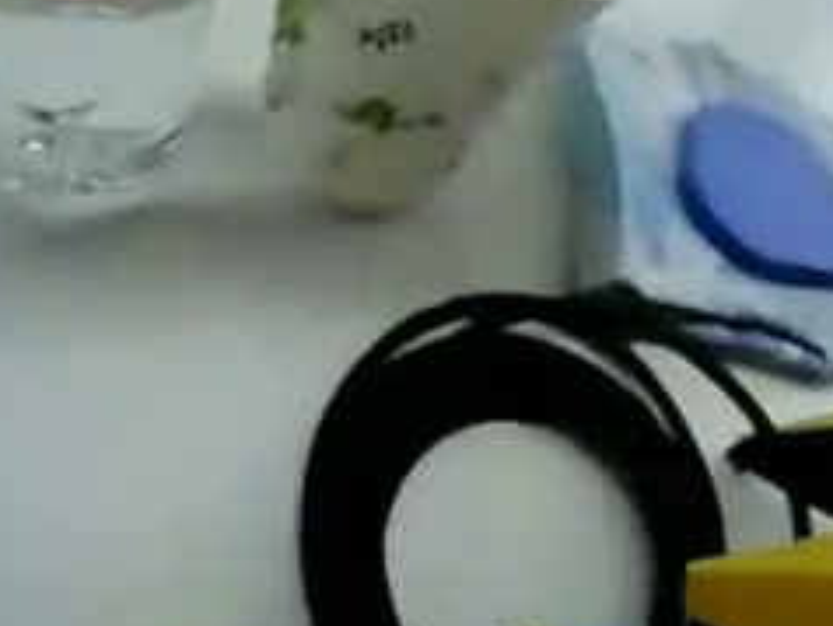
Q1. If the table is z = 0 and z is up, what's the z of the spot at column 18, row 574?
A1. 0.0 centimetres

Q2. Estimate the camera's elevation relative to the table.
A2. 13.9 centimetres

